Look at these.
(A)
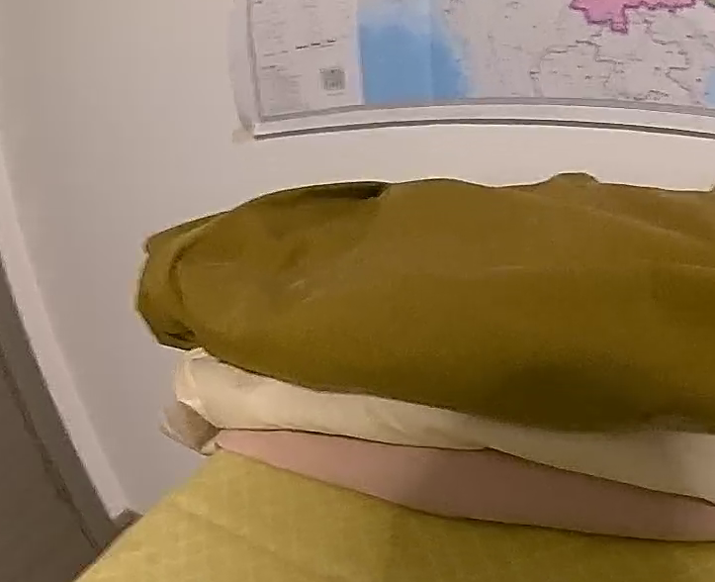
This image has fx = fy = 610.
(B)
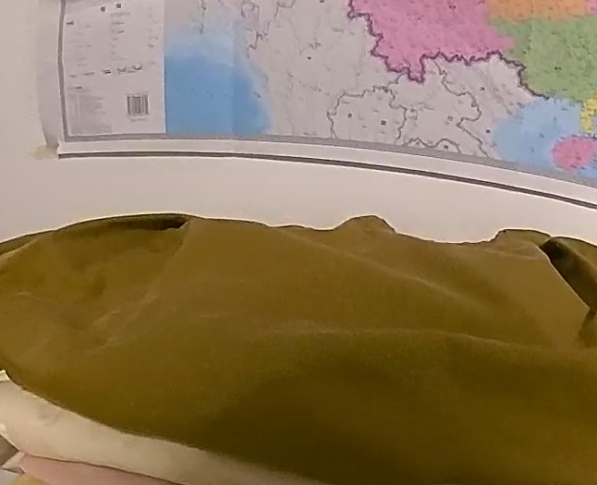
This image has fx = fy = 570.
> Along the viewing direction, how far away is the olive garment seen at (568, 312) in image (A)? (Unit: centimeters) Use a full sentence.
The camera sees the olive garment seen at (568, 312) in image (A) at a depth of 22.5 cm.
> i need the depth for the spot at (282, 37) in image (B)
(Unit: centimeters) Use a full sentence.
The range from the camera to the spot at (282, 37) in image (B) is 46.2 cm.
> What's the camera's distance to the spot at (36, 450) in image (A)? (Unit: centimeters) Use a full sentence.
Along the camera's viewing axis, the spot at (36, 450) in image (A) is 120.1 cm out.
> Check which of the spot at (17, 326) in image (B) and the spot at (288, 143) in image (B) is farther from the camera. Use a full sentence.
When the spot at (17, 326) in image (B) and the spot at (288, 143) in image (B) are compared by camera distance, the farther is the spot at (288, 143) in image (B).
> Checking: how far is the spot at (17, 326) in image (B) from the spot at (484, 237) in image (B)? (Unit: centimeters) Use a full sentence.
In the real scene, the spot at (17, 326) in image (B) and the spot at (484, 237) in image (B) are separated by 34.7 cm, point to point.
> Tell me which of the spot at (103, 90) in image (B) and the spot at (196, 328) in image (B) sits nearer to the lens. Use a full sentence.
Between the spot at (196, 328) in image (B) and the spot at (103, 90) in image (B), the nearer to the camera turns out to be the spot at (196, 328) in image (B).
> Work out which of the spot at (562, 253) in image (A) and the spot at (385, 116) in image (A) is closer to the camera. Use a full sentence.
For the spot at (562, 253) in image (A) versus the spot at (385, 116) in image (A), closer to the camera is the spot at (562, 253) in image (A).
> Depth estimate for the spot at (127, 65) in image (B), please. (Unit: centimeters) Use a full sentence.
The spot at (127, 65) in image (B) has a depth from the camera of 52.4 cm.
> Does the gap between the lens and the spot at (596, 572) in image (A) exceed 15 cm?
Yep.
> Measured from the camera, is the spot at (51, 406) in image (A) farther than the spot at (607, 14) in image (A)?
Yep.
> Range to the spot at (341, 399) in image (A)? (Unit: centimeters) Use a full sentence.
Looking through the camera, the spot at (341, 399) in image (A) is about 28.7 cm away.
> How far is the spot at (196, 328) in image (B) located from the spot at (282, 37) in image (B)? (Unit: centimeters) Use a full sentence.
Measured point to point, the spot at (196, 328) in image (B) and the spot at (282, 37) in image (B) are 29.0 cm apart.
